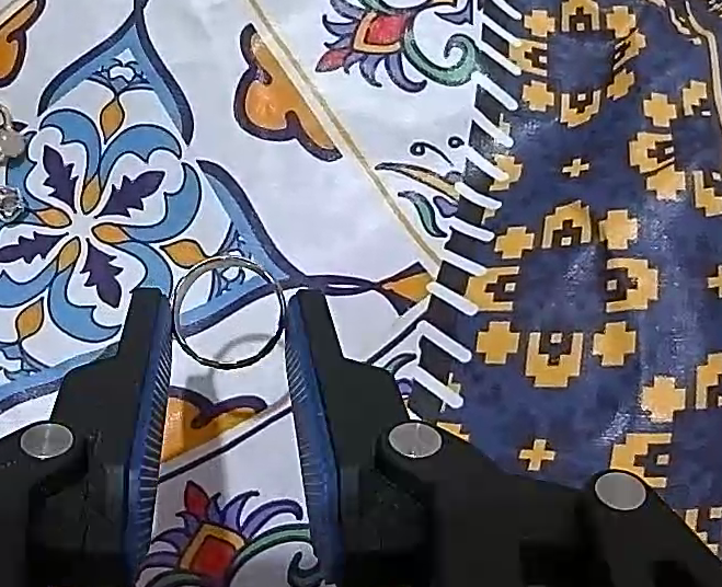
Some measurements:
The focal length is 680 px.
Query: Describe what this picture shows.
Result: A black gripper with blue-lined fingers has a thin metallic ring between its fingertips, above colourful floral and blue-and-gold patterned fabric or covering.
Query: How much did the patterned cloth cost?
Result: The photo doesn't show what the cloth cost, so I can't tell.
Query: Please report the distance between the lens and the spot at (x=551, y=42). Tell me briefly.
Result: It's 18 centimetres away.
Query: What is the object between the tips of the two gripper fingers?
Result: It is a thin, shiny metallic ring or hoop.
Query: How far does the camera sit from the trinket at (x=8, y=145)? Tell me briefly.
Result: About 17 centimetres from the camera.
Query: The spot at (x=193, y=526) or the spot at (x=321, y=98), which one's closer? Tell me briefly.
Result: It looks like the spot at (x=193, y=526) is nearer.
